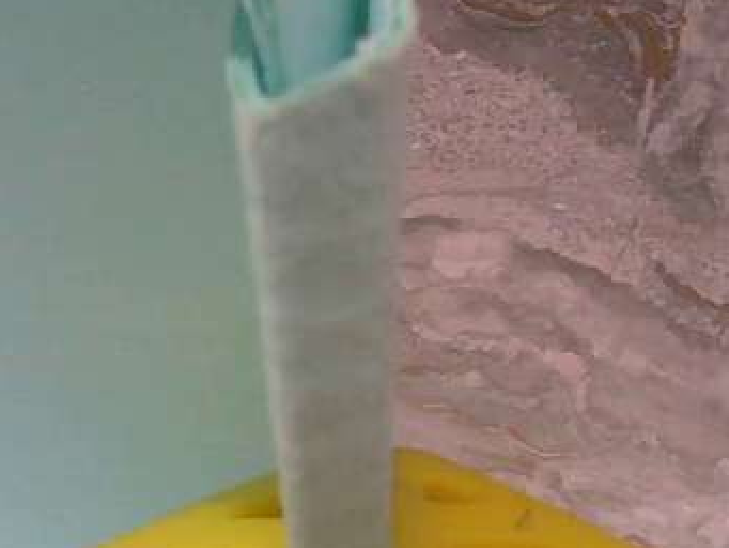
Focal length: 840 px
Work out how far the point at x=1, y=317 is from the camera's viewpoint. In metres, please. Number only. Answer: 0.098
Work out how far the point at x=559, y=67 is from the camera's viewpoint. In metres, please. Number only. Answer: 0.259
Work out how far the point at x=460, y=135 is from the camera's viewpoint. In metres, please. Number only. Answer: 0.264
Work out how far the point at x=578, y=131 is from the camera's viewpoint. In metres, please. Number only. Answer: 0.257
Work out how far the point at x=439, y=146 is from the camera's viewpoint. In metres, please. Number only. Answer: 0.266
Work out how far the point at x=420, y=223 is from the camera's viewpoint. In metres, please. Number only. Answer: 0.265
